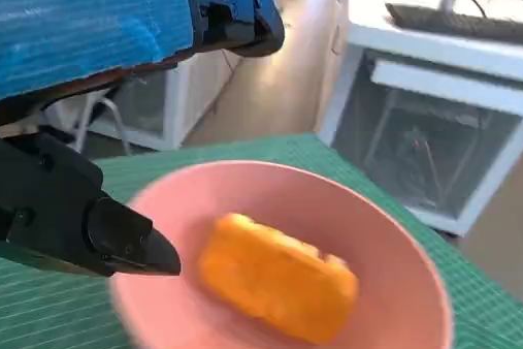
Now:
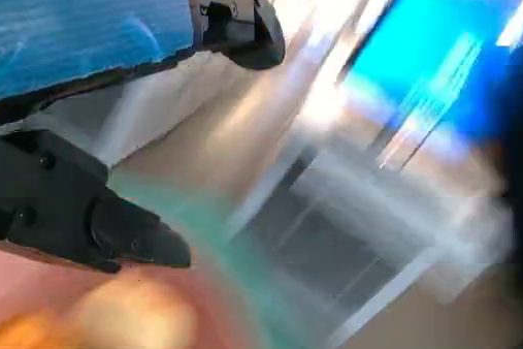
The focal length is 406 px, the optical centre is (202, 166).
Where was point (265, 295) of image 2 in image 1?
[388, 196]
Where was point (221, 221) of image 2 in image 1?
[317, 145]
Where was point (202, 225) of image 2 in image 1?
[302, 155]
